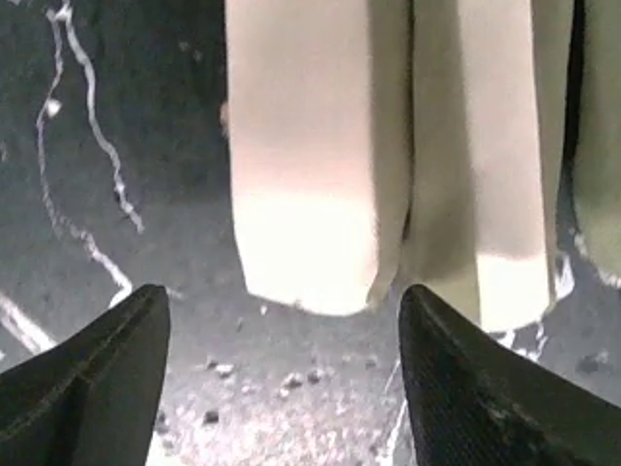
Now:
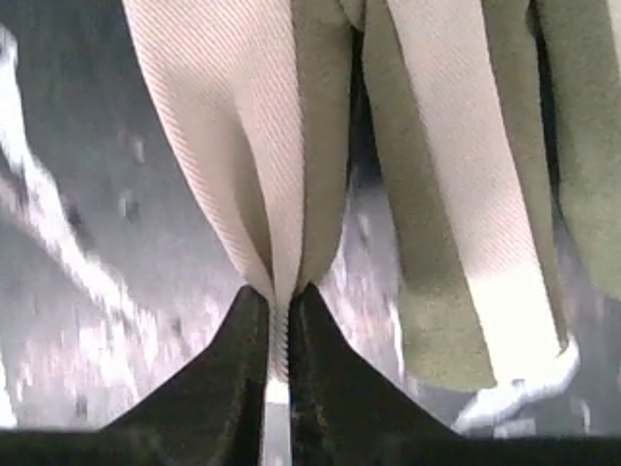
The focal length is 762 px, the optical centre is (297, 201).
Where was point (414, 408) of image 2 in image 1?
on the gripper
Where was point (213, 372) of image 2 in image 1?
on the gripper
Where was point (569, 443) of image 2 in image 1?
on the gripper
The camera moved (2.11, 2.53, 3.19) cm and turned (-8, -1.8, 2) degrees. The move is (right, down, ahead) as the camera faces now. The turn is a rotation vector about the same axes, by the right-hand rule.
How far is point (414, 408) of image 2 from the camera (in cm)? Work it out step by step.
In image 1: it moves with the camera, so can't triangulate
Estimated depth ≈ 8.7 cm
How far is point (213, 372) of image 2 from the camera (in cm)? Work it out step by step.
In image 1: it moves with the camera, so can't triangulate
Estimated depth ≈ 9.6 cm
